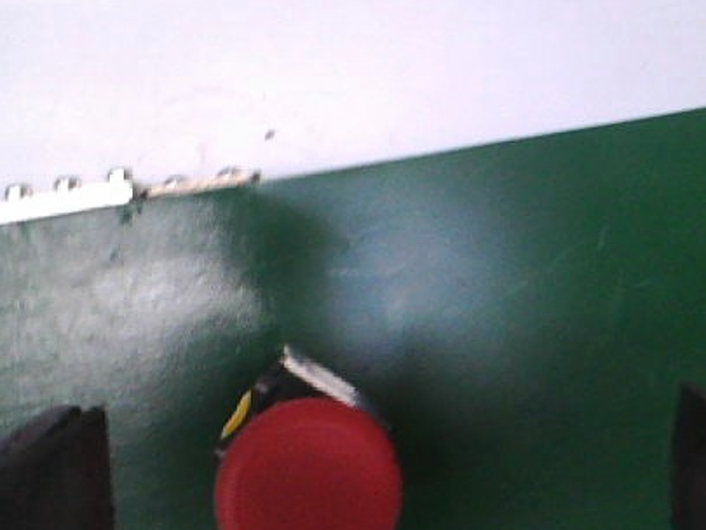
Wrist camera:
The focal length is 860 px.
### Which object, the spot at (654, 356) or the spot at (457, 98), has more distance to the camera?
spot at (457, 98)

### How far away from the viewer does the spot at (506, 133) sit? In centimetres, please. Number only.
32.0

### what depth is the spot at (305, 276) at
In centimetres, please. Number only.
24.5

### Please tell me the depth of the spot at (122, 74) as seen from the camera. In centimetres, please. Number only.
31.0

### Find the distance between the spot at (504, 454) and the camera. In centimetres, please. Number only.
25.0

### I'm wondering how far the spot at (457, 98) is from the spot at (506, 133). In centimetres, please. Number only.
2.3

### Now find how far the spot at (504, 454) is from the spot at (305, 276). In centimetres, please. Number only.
7.8

